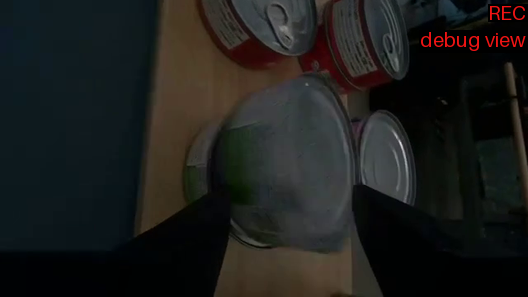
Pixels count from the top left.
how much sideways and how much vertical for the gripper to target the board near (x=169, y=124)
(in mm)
left by 66, up by 15
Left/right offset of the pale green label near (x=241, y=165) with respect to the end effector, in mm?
left by 21
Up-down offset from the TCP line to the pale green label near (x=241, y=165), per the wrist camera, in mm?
up by 10
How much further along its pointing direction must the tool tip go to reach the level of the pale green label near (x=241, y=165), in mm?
7
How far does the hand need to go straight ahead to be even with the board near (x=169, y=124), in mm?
55
